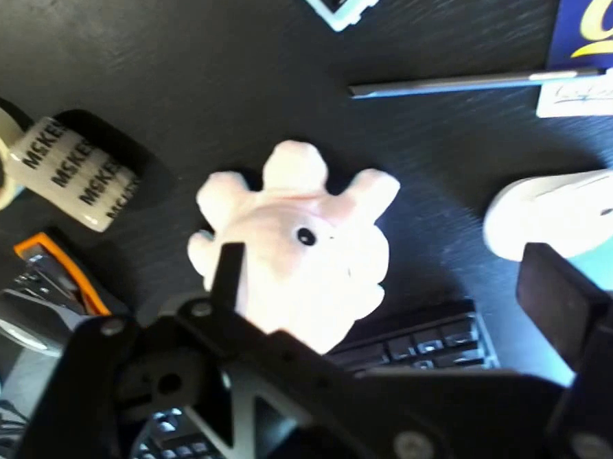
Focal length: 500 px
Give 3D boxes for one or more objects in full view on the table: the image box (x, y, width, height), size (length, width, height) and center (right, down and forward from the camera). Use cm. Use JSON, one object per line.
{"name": "white printed tape roll", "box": [5, 117, 134, 115], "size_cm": [8.1, 3.9, 4.0], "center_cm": [-16.6, -4.3, 36.0]}

